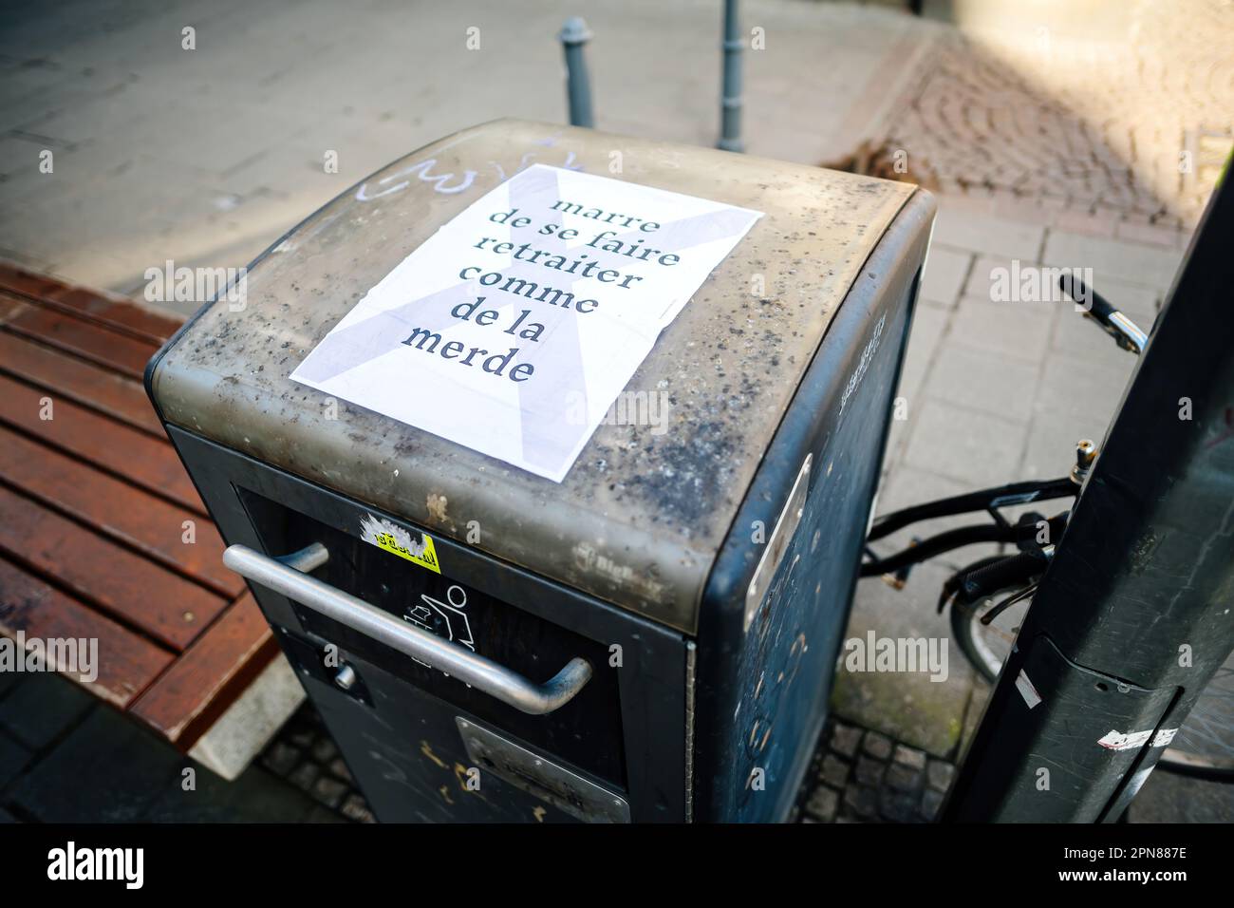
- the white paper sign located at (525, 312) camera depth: 1032 mm
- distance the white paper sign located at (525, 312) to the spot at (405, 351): 129 mm
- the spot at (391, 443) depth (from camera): 948 mm
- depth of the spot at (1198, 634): 932 mm
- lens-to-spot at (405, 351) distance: 1015 mm
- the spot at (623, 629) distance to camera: 896 mm
